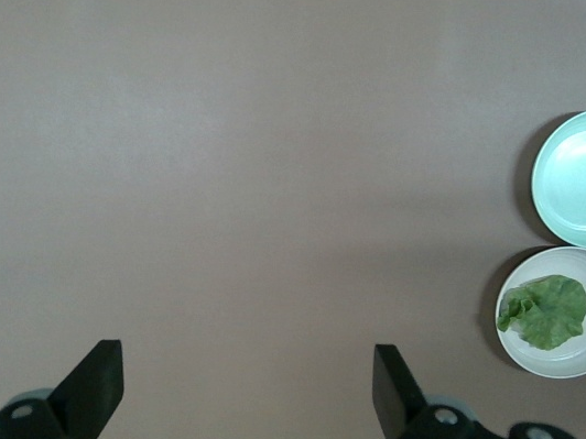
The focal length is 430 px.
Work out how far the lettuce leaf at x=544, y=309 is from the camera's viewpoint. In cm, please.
~62.3 centimeters
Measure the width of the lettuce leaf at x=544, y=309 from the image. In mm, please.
~123 millimeters
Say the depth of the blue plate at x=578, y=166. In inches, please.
~23.9 inches
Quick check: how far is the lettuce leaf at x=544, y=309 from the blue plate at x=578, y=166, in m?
~0.214 meters
